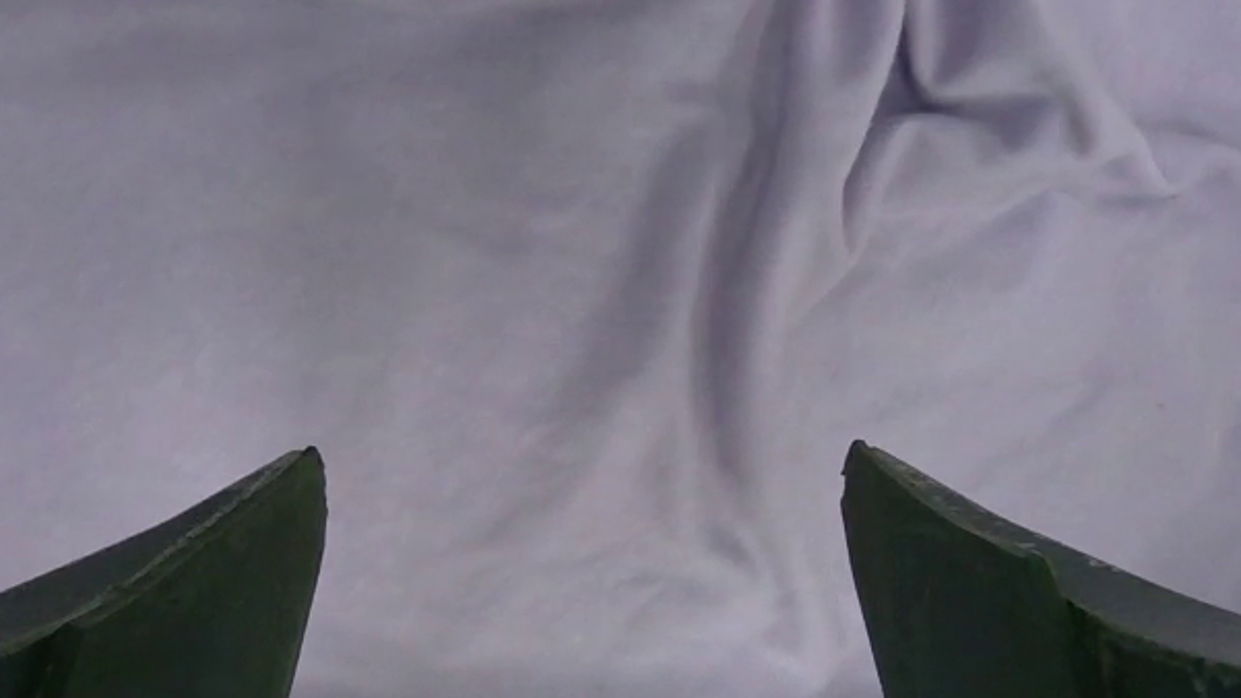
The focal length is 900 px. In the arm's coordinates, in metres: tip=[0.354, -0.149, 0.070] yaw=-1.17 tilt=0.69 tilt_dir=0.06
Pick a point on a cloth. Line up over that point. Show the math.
Cloth: at (560, 184)
Where the gripper would land: (516, 384)
Gap right in the image ≈ 0.010 m
Gap up in the image ≈ 0.045 m
Image right, in the arm's axes = (cos(yaw), sin(yaw)) = (cos(-1.17), sin(-1.17)) = (0.390, -0.921)
Image up, in the arm's axes = (-sin(yaw), cos(yaw)) = (0.921, 0.390)
Move = gap right × image right + gap up × image up = 0.010 × (0.390, -0.921) + 0.045 × (0.921, 0.390) = (0.045, 0.008) m
Target = tip + move = (0.354, -0.149) + (0.045, 0.008) = (0.399, -0.141) m
Distance to move = √(0.045² + 0.008²) = 0.046 m
Already lined up (within 0.02 m)? 0.046 ≥ 0.02, so no
